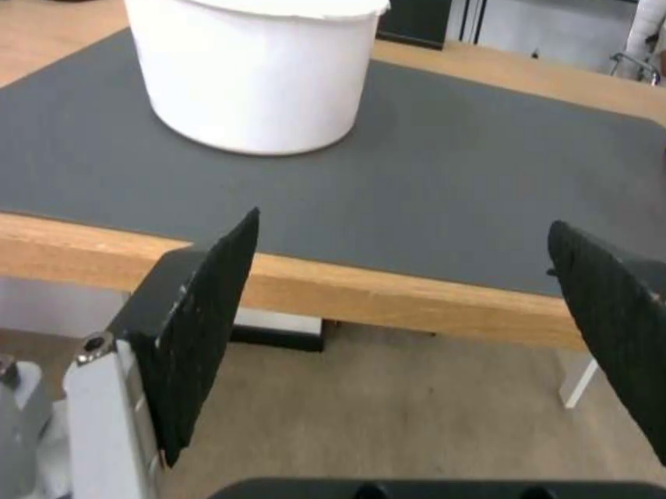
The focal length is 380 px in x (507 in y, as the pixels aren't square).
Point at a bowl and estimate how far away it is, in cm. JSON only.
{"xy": [248, 68], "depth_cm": 26.4}
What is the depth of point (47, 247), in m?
0.216
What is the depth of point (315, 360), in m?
1.144
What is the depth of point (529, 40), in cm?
297.8
